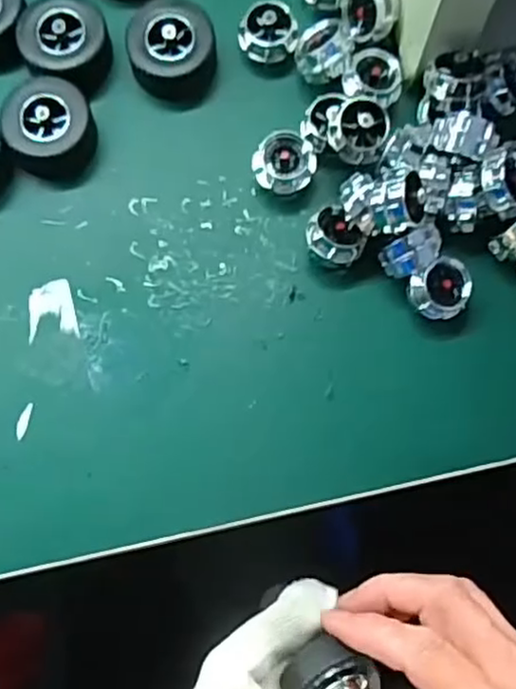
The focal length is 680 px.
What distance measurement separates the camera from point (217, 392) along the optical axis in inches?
11.20

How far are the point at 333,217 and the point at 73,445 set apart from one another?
14.1 centimetres

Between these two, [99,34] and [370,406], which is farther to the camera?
[99,34]

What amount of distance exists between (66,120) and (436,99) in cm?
15.5

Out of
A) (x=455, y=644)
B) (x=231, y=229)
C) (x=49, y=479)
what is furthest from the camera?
(x=231, y=229)

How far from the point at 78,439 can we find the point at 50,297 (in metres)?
0.064

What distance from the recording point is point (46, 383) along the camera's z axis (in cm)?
28.4

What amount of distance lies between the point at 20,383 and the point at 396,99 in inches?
8.00

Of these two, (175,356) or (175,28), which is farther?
(175,28)

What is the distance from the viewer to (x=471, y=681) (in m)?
0.219

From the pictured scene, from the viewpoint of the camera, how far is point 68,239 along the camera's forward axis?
30.5cm

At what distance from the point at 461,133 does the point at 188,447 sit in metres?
0.165

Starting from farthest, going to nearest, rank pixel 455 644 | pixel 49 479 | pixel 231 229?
pixel 231 229 > pixel 49 479 > pixel 455 644

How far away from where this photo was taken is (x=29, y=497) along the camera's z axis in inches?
10.54

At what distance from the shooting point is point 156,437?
0.275m

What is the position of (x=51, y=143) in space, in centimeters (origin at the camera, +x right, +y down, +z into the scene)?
(-8.8, -8.3, 30.5)

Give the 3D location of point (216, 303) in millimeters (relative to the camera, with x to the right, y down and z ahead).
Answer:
(-18, -16, 296)

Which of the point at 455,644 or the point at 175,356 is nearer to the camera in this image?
the point at 455,644

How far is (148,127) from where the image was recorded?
0.328m

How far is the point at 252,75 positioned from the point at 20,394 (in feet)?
0.586

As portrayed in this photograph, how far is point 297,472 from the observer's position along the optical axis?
0.912 ft

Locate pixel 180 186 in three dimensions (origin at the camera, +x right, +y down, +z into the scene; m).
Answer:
(-0.034, -0.067, 0.315)

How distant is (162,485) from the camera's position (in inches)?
10.62
